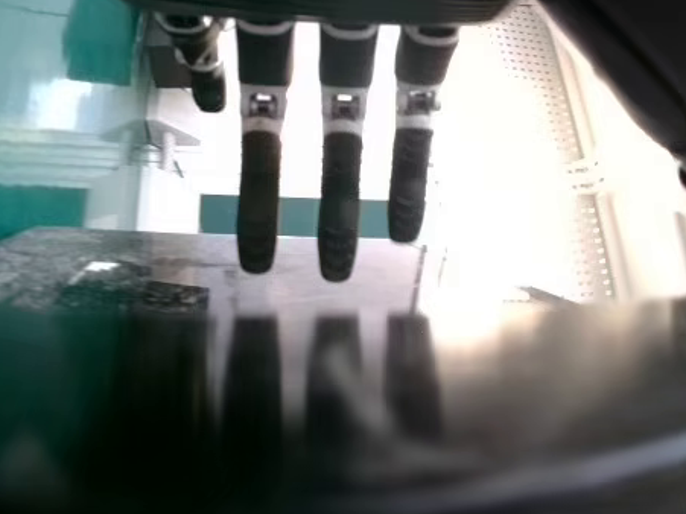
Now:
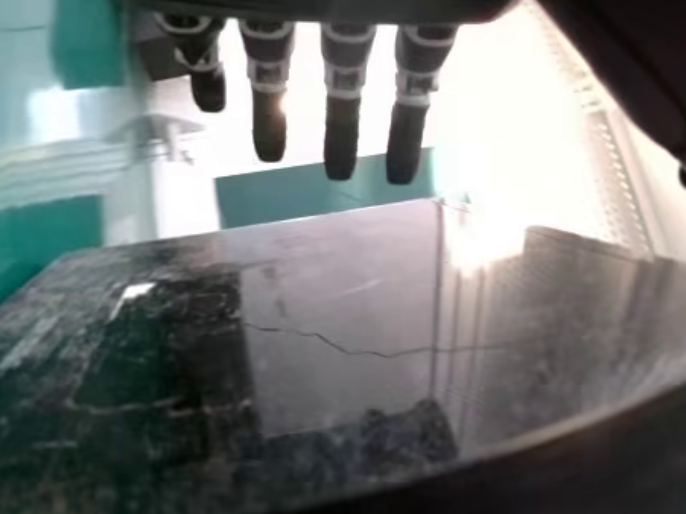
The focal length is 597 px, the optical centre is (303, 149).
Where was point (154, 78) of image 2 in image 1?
[158, 84]
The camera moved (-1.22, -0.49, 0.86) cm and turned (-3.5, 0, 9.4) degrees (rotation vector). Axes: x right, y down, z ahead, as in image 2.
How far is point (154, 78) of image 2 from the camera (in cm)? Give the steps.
Match in image 1: (158, 84)
Lens distortion: small
Corrected for the turn = (158, 84) rotated by (3.5, 0, -9.4) degrees = (145, 72)
Parallax in x = 145 - 154 = -9 px, too small to triangulate
Estimated depth ~ 83.8 cm
